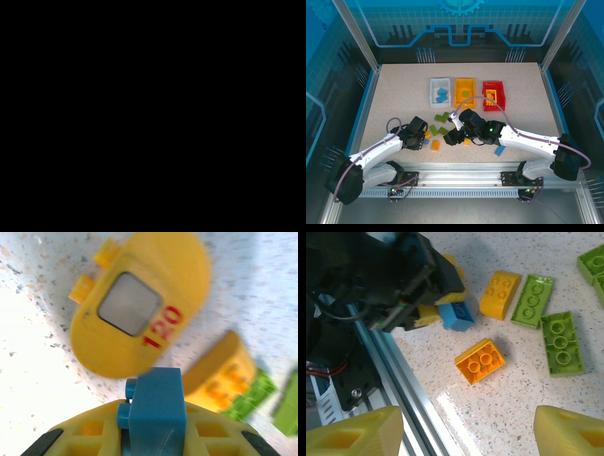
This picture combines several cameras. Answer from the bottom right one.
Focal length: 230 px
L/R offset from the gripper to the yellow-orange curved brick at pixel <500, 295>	Right by 4cm
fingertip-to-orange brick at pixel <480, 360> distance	16cm
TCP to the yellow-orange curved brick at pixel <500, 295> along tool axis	20cm
